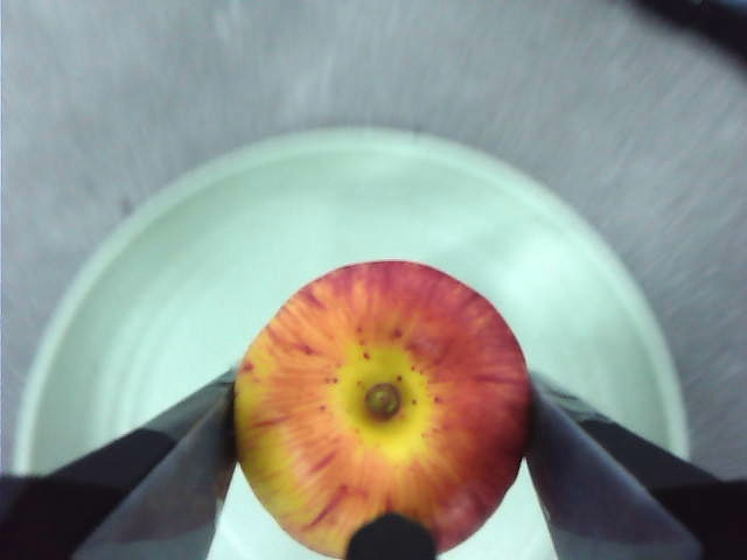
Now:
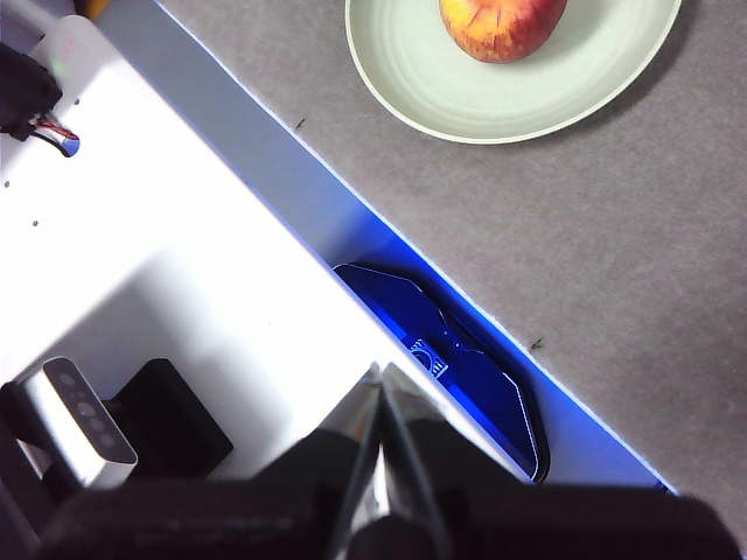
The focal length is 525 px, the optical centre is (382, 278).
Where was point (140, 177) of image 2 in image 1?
out of view
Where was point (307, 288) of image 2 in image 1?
out of view
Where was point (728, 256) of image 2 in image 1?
out of view
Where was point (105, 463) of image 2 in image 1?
out of view
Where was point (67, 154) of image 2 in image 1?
out of view
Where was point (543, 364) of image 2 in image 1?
out of view
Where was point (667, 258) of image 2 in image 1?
out of view
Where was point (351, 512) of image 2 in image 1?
on the gripper
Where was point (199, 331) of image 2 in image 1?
out of view
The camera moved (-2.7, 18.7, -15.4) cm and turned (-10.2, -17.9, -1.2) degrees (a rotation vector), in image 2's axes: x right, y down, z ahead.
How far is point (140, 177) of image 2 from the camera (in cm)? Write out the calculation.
In image 1: out of view, so can't triangulate
Depth ≈ 40.2 cm
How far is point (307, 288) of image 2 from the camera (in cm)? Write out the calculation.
In image 1: out of view, so can't triangulate
Depth ≈ 35.3 cm
